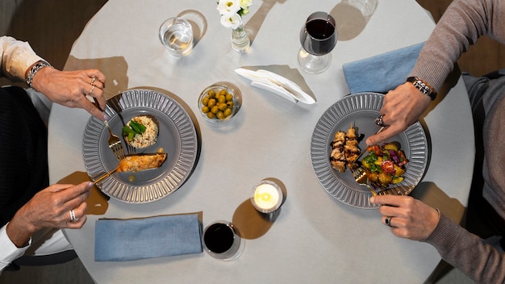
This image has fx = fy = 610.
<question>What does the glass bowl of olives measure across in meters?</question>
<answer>approximately 0.10 metres</answer>
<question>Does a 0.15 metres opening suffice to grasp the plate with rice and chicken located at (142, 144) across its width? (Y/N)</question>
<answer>N</answer>
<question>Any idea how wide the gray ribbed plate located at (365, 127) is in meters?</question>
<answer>approximately 0.26 metres</answer>
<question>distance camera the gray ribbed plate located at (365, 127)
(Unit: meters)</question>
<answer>approximately 1.39 metres</answer>
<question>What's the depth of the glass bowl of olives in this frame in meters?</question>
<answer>approximately 1.38 metres</answer>
